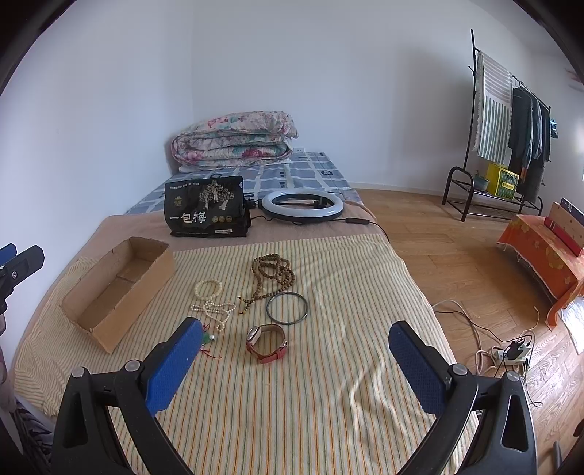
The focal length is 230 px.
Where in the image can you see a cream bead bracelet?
[208,289]

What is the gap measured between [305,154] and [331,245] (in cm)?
122.7

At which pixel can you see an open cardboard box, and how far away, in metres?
(117,289), 0.382 metres

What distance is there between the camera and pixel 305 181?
98.6cm

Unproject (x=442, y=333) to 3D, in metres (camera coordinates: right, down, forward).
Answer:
(0.266, 0.142, 0.321)

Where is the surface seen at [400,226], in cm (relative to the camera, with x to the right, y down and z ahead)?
(66.6, -17.3, 129.3)

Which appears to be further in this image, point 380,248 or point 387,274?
point 380,248

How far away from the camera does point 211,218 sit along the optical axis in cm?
54.3

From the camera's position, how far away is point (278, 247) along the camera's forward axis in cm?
51.6

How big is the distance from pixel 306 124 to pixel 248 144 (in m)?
0.608

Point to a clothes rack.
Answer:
[511,121]

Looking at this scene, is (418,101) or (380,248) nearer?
(380,248)

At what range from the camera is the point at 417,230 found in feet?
4.118

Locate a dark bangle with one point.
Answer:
(287,308)

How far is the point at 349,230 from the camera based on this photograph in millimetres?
588

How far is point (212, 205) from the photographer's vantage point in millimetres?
536

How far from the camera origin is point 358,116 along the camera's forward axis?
1.460m

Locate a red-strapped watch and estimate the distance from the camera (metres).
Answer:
[266, 342], 0.319 metres

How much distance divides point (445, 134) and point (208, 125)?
1.934 meters

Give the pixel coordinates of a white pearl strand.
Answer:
(215, 311)

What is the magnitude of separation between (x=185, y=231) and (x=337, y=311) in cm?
44.5

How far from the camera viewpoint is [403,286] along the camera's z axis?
0.411 m

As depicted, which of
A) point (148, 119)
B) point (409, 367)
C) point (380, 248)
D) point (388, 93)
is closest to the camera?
point (409, 367)
